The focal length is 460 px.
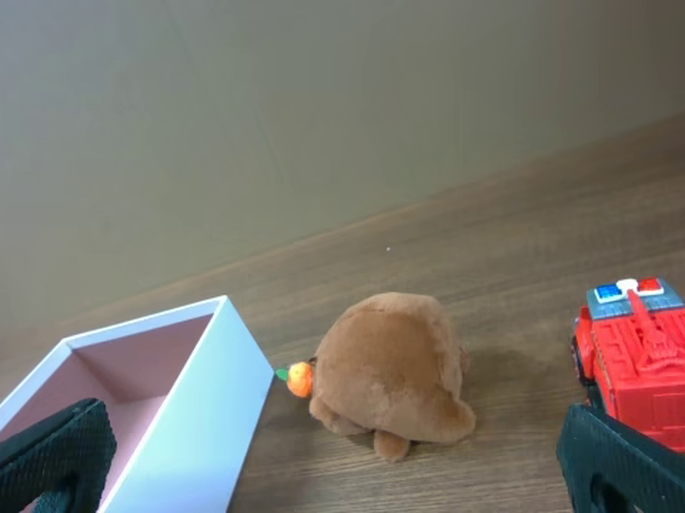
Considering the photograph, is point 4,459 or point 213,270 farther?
point 213,270

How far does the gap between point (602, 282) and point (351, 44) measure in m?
0.368

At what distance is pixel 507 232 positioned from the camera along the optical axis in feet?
1.536

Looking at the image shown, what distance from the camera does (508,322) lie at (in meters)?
0.361

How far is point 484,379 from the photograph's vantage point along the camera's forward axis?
0.322 m

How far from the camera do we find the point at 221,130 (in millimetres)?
591

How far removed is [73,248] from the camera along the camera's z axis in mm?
701

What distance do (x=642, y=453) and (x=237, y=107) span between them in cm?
57.7

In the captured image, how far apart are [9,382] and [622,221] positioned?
0.777 metres

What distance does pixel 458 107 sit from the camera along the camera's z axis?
556mm

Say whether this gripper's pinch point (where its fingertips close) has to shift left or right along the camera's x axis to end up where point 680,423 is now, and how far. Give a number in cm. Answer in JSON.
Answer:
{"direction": "right", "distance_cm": 15.0}

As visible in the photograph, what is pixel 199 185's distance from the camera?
0.633 metres

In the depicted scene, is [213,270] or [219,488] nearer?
[219,488]

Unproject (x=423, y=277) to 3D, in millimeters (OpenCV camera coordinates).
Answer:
(79, 20, 459)

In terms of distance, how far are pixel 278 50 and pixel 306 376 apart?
1.284 feet

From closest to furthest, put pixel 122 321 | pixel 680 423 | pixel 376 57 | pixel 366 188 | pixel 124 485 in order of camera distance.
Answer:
pixel 680 423 < pixel 124 485 < pixel 376 57 < pixel 366 188 < pixel 122 321

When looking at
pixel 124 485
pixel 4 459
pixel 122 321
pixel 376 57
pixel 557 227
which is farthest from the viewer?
pixel 122 321

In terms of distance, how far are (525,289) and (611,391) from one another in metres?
0.178

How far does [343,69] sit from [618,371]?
448 mm

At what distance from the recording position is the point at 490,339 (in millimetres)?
352

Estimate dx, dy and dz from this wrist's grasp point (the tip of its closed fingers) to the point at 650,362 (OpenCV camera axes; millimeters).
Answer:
(139, 13, 113)

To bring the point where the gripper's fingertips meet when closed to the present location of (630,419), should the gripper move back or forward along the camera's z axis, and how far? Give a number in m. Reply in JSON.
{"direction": "forward", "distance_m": 0.114}

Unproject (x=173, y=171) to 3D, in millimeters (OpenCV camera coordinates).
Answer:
(-230, -116, 625)

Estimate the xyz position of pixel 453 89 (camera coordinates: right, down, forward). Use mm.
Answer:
(130, -198, 546)

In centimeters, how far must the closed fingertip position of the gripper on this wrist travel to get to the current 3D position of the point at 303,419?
27.8

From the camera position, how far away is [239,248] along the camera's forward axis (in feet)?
2.228

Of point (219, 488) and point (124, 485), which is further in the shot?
point (219, 488)
